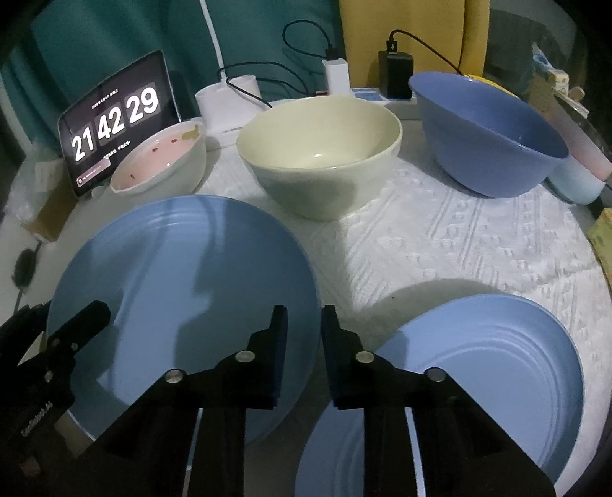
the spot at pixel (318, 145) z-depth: 8.1 inches
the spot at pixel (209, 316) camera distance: 5.4 inches
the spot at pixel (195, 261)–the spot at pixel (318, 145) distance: 5.8 inches
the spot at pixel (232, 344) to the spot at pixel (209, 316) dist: 1.0 inches
